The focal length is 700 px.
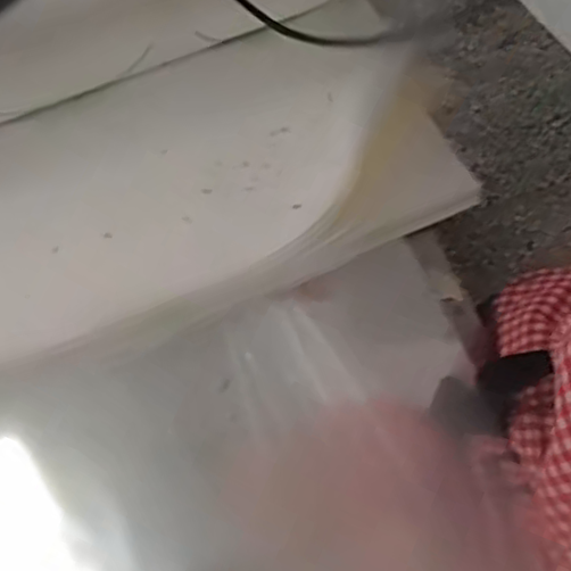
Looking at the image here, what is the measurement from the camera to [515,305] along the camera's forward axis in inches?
20.11

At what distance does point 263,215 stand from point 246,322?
0.245 feet

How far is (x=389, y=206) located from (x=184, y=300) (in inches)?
6.14

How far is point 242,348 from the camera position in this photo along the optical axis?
491 millimetres

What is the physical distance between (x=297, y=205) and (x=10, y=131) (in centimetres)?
20.5

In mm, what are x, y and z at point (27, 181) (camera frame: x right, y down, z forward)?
(-176, -71, 460)

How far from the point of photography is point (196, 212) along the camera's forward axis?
1.576ft

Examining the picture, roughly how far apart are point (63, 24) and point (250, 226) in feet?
0.599

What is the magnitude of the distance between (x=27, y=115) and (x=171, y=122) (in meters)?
0.100

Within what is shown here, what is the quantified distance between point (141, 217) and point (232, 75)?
122 millimetres

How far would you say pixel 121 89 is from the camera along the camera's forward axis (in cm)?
48.7

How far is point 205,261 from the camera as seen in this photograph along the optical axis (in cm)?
47.8

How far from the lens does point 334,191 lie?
0.493m

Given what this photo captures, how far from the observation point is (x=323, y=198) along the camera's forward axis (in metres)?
0.491

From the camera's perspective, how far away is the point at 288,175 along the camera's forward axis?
1.636 feet

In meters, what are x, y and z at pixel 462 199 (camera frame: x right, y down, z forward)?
(0.123, -0.060, 0.529)

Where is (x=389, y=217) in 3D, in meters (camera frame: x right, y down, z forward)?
(0.069, -0.046, 0.505)

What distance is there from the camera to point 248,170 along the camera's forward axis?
0.495 metres
